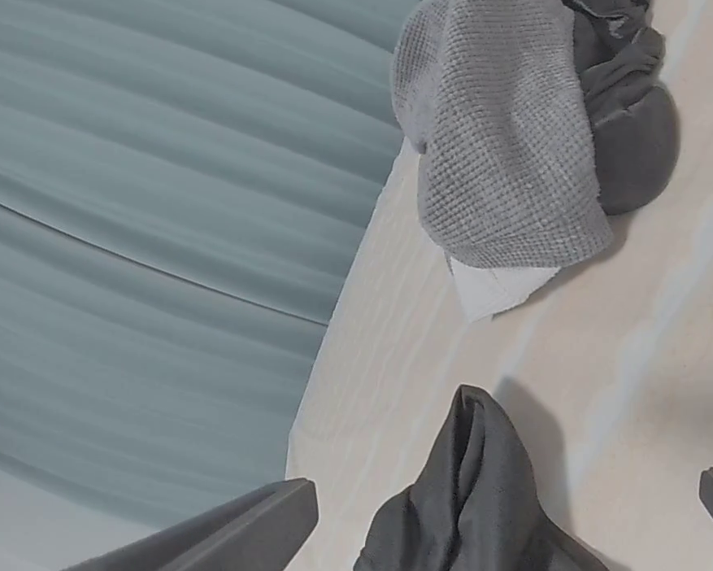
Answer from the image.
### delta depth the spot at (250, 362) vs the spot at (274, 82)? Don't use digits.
forty-four centimetres

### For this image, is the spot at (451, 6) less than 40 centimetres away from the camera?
yes

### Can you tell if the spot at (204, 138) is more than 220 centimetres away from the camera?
no

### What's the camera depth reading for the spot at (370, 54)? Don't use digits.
one hundred twenty-seven centimetres

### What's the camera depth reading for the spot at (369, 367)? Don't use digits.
fifty-seven centimetres

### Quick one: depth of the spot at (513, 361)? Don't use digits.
twenty-two centimetres

